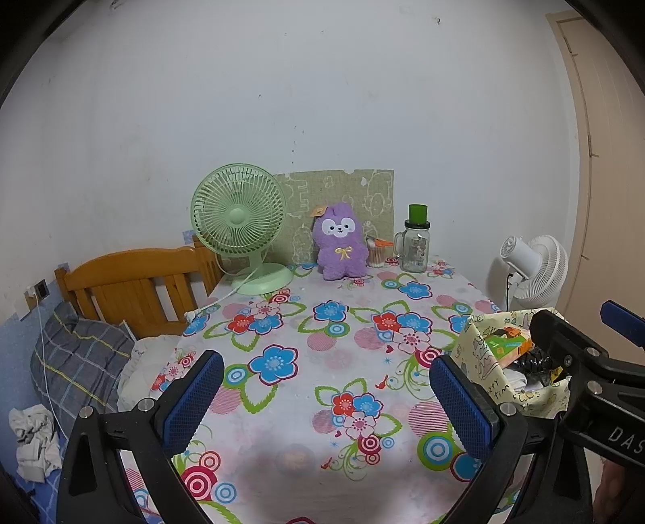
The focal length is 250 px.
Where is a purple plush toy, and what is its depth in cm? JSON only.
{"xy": [342, 244], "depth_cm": 64.5}
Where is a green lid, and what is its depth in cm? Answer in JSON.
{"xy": [418, 214], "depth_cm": 61.3}
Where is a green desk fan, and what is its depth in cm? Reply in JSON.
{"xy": [240, 220], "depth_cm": 48.9}
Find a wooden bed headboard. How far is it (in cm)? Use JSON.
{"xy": [133, 282], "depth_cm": 71.9}
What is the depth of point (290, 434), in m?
0.27
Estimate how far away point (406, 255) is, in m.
0.67
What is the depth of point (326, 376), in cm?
35.9
